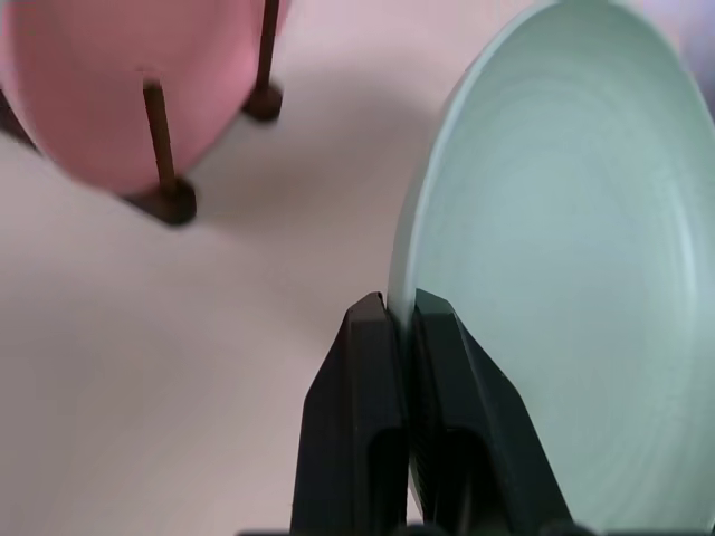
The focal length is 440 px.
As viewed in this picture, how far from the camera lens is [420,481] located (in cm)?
7.3

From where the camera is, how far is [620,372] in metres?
0.168

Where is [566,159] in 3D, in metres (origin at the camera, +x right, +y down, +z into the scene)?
(0.075, -0.038, 0.152)

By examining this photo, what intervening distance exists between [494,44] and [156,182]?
192 mm

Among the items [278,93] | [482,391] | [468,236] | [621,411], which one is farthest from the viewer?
[278,93]

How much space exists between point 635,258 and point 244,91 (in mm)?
245

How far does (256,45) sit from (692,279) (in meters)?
0.270

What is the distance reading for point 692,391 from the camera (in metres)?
0.177

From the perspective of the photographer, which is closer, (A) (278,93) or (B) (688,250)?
(B) (688,250)

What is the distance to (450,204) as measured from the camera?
0.389ft

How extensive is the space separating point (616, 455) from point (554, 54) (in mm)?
140

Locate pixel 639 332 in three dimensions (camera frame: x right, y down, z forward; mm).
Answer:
(115, 26, 175)

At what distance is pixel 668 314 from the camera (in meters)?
0.183

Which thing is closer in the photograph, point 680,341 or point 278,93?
point 680,341

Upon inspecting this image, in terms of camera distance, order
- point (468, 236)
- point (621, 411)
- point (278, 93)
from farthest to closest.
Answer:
point (278, 93) → point (621, 411) → point (468, 236)

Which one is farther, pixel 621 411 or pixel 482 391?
pixel 621 411

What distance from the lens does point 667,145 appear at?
175 millimetres

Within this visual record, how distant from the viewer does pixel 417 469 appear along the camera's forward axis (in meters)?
0.075

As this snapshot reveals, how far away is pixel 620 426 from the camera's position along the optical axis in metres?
0.164

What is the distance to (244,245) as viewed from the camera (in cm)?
26.6

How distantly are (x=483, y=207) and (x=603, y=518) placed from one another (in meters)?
0.110

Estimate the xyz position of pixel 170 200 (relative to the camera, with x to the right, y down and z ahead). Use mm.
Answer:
(-103, -38, 248)
